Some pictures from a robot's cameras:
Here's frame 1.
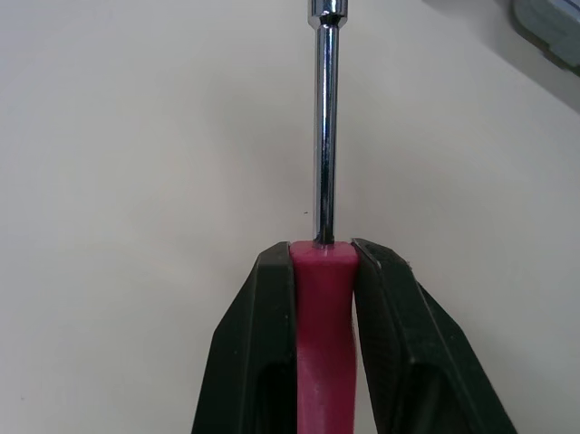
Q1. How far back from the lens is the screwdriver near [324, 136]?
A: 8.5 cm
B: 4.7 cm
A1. A

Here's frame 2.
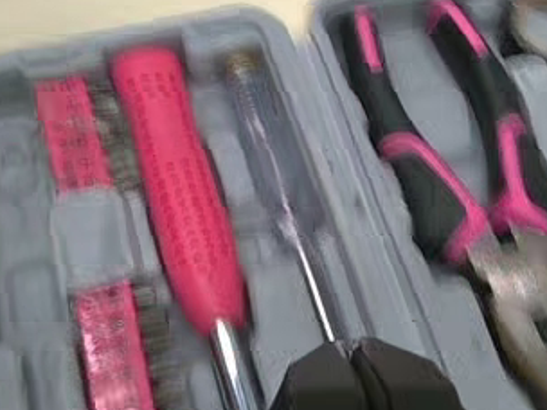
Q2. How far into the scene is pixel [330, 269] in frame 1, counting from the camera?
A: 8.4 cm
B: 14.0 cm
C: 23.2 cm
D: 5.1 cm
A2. A

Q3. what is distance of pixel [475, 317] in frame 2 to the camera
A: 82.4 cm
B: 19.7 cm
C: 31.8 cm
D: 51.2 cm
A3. B

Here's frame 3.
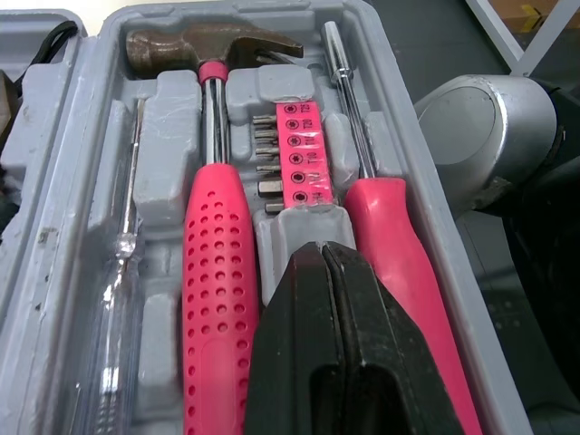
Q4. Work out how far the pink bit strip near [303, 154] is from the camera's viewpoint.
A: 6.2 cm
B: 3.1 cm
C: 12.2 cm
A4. C

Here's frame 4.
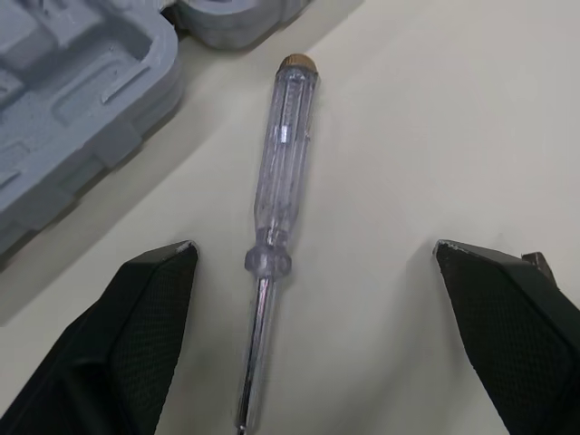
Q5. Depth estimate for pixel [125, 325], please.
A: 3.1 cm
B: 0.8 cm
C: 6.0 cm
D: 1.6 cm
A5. C

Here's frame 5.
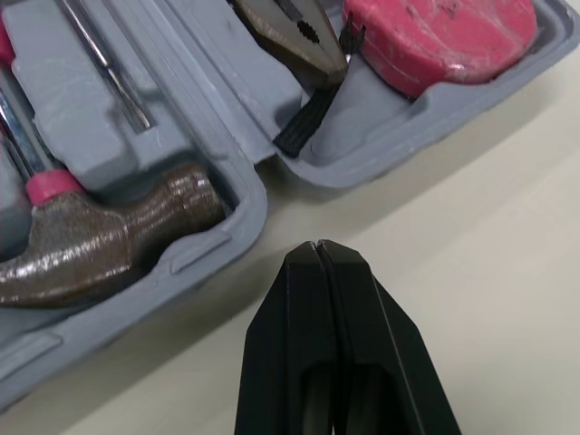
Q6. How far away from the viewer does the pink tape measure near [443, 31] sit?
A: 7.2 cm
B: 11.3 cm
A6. B

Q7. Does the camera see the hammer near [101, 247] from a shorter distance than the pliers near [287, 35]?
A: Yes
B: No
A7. A

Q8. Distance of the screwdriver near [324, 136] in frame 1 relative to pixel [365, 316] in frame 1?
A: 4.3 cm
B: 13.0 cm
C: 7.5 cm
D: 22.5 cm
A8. A

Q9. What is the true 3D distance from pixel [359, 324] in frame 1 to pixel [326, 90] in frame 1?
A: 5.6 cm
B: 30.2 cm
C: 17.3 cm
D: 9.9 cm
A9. A

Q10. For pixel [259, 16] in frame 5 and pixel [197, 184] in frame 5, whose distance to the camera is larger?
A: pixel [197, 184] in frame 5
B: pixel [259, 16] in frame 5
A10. B

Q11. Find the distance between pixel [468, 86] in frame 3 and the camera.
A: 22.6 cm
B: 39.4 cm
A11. A

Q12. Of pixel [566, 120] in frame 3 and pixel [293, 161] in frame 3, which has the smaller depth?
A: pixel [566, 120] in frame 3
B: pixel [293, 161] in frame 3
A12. B

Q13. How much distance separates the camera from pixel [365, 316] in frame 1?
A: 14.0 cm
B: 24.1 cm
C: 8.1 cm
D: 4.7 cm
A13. C

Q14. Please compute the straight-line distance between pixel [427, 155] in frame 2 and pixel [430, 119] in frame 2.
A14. 2.2 cm

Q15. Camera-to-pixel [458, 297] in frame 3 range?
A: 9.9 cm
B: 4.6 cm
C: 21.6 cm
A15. A

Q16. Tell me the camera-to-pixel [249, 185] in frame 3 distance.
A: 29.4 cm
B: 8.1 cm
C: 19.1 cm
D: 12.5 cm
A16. D

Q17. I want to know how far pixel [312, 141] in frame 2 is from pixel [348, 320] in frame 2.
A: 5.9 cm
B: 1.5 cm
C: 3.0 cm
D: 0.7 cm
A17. A

